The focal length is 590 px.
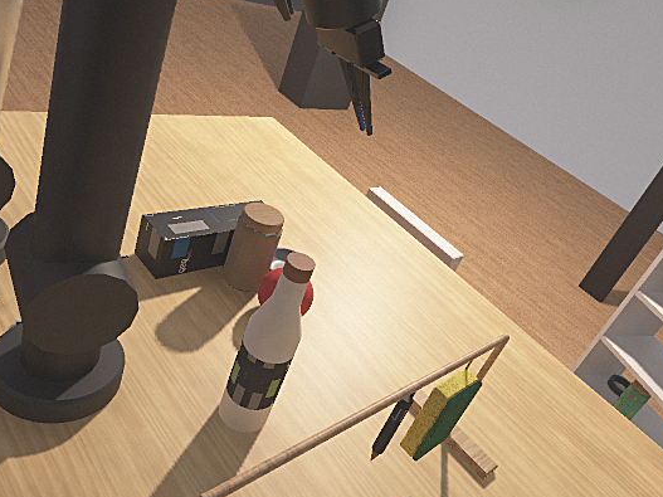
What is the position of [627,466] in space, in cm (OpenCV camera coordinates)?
(44.3, 32.6, 86.3)

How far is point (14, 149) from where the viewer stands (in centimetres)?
100.7

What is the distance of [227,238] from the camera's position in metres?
0.90

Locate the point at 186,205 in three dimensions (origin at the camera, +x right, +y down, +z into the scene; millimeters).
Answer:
(-252, -75, 1042)

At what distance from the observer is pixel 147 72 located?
1.537 feet

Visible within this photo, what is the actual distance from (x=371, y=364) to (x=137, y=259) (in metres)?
0.38

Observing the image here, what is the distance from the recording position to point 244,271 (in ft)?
2.86

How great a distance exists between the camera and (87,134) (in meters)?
0.48

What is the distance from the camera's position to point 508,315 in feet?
8.73

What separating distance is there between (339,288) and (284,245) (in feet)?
0.42

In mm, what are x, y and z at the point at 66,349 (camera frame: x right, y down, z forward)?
(-254, 97, 575)

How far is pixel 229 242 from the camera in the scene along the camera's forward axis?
0.91 m

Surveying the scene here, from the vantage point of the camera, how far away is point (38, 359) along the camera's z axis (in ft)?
1.98

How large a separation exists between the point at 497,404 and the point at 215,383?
426 mm

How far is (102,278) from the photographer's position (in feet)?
1.79
